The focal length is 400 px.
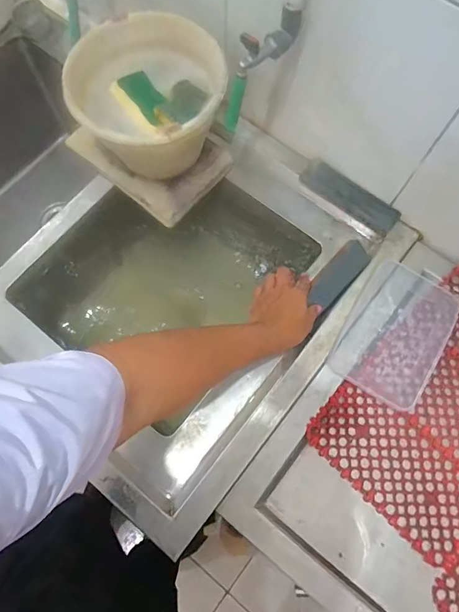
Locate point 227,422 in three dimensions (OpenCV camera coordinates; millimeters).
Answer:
(-4, 193, 666)

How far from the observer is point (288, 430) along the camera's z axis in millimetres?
659

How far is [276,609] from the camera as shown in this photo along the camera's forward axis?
1.302 meters

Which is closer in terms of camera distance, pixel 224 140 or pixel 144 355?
pixel 144 355

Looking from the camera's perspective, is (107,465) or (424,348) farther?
(424,348)

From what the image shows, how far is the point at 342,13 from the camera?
572 mm

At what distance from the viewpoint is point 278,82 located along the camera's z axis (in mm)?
696

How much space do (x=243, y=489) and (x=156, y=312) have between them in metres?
0.434

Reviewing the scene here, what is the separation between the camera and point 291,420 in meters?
0.663

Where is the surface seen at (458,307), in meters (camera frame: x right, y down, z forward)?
(0.412, 0.004, 0.733)

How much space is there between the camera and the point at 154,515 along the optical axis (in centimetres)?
60.6

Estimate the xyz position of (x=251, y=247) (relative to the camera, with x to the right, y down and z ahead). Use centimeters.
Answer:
(4.5, -11.8, 82.5)

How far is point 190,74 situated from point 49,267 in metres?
0.445

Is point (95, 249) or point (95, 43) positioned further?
point (95, 249)

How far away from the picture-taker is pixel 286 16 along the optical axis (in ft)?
1.816

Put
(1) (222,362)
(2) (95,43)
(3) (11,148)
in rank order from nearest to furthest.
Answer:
1. (1) (222,362)
2. (2) (95,43)
3. (3) (11,148)

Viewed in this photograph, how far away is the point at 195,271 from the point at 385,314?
41.5cm

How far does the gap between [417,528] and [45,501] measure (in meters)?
0.600

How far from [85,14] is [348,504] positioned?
1117 mm

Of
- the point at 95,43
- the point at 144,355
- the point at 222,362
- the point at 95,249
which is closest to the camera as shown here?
the point at 144,355

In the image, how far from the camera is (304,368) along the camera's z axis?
26.71 inches

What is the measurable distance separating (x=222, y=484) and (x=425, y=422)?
0.352 m

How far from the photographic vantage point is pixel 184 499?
2.047ft
